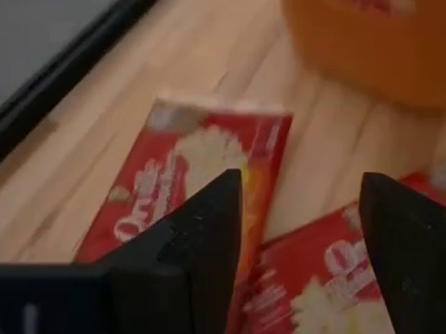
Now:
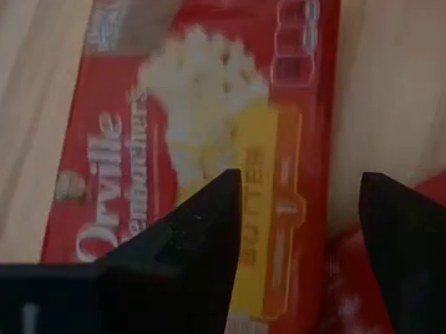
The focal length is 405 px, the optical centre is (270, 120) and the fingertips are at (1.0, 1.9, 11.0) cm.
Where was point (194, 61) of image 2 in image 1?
[210, 142]
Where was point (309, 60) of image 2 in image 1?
[270, 151]
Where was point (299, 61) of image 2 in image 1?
[265, 151]
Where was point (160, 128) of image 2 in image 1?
[182, 172]
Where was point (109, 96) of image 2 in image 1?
[156, 151]
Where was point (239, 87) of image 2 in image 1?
[231, 158]
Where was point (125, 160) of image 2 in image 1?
[157, 185]
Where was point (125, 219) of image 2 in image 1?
[150, 217]
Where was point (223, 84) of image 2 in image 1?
[223, 155]
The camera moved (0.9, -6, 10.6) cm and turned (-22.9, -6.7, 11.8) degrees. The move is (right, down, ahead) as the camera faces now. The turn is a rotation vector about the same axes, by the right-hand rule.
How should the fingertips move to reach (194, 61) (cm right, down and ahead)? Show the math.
In image 1: (210, 142)
Lens distortion: small
Corrected for the turn = (210, 142) rotated by (22.9, 6.7, -11.8) degrees = (245, -16)
Disparity in y = -16 - 61 = -77 px
Pixels from centre = -16 - 120 = -136 px
Depth = (focal length * move down - pixels from centre * move ahead) / disparity = (405 * (-6) - (-136) * 10.6) / (-77) = (-2430 - (-1441.6)) / (-77) = -988.4 / (-77) = 12.8 cm
Right of the camera = (x - centre x) * depth / focal length = (194 - 270) * 12.8 / 405 = -2.4 cm
Down from the camera = (y - centre y) * depth / focal length = (61 - 120) * 12.8 / 405 = -1.9 cm
From the fingertips = (right, down, depth) - fingertips = (-2.4, -1.9, 12.8) - (1.0, 1.9, 11.0) = (-3.4, -3.8, 1.8) cm
Between the fingers? no
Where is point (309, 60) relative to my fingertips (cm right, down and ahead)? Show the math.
In image 1: (270, 151)
Lens distortion: small
Corrected for the turn = (270, 151) rotated by (22.9, 6.7, -11.8) degrees = (308, -21)
Disparity in y = -21 - 60 = -81 px
Pixels from centre = -21 - 120 = -141 px
Depth = (focal length * move down - pixels from centre * move ahead) / disparity = (405 * (-6) - (-141) * 10.6) / (-81) = (-2430 - (-1494.6)) / (-81) = -935.4 / (-81) = 11.5 cm
Right of the camera = (x - centre x) * depth / focal length = (309 - 270) * 11.5 / 405 = 1.1 cm
Down from the camera = (y - centre y) * depth / focal length = (60 - 120) * 11.5 / 405 = -1.7 cm
From the fingertips = (right, down, depth) - fingertips = (1.1, -1.7, 11.5) - (1.0, 1.9, 11.0) = (0.1, -3.6, 0.5) cm
Between the fingers? no
